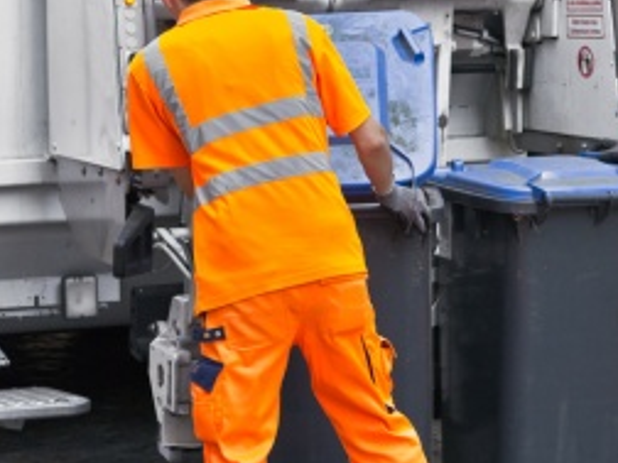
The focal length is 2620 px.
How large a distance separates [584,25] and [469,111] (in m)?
0.47

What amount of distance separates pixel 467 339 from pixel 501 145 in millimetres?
1220

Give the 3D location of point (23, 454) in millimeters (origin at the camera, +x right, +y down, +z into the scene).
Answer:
(-834, 651, 7677)

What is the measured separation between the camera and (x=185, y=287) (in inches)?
236

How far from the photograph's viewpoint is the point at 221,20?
5.51 m

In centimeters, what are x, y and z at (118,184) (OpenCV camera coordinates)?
(-46, -11, 637)

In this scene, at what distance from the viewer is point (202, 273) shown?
5530mm

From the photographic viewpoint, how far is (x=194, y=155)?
5.53 meters

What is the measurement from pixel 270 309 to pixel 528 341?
2.75ft

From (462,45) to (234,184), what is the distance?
6.12ft

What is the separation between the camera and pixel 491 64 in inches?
286

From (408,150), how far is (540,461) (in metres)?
0.89

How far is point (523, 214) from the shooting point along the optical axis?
6.02m

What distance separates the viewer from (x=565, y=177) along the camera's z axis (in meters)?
6.12

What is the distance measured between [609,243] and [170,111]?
1.19 meters

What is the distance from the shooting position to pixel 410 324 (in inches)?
238

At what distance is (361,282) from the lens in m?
5.58

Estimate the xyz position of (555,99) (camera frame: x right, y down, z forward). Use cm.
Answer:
(67, -36, 712)
